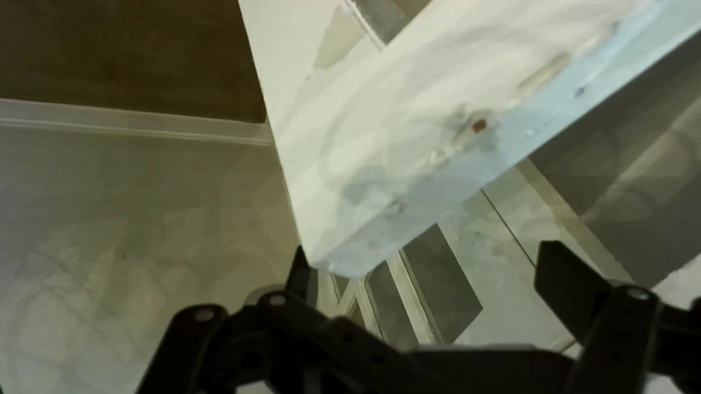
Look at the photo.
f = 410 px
[INFO] range to the surface at (54, 44): 92.9 cm.
[INFO] the surface at (210, 39) depth value: 101.7 cm.
[INFO] estimated depth of the surface at (5, 324): 67.1 cm.
[INFO] distance camera to the surface at (337, 344): 8.8 cm.
[INFO] 3D dist the surface at (54, 44) to the surface at (180, 282): 62.1 cm.
